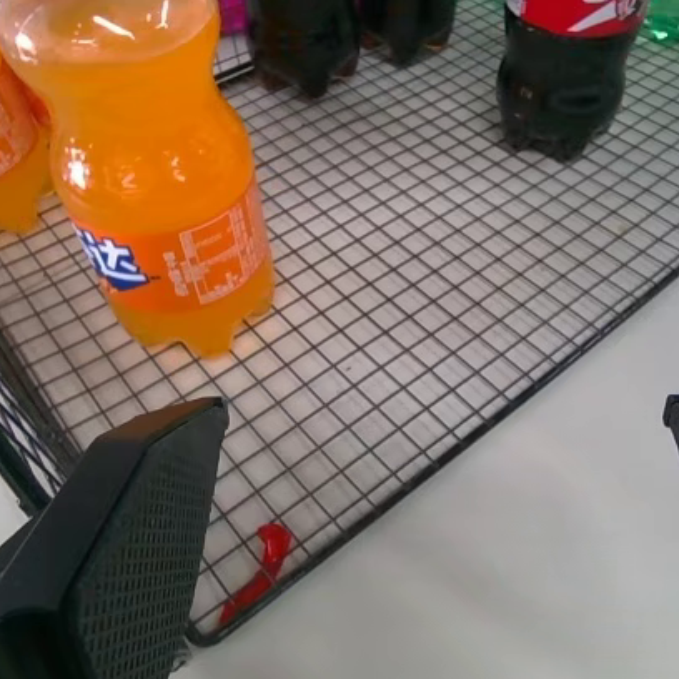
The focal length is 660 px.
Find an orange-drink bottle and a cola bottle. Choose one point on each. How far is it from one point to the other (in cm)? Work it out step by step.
Orange-drink bottle: pixel (109, 34), depth ≈ 16.2 cm
Cola bottle: pixel (574, 4), depth ≈ 25.9 cm
Offset in the image plane ≈ 15.6 cm
Depth offset = 25.9 - 16.2 = 9.7 cm
Straight-line distance = √(offset in the image plane² + depth offset²) = √(15.6² + 9.7²) = 18.4 cm
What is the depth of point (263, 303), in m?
0.25
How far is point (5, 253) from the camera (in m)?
0.28
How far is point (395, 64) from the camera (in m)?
0.38
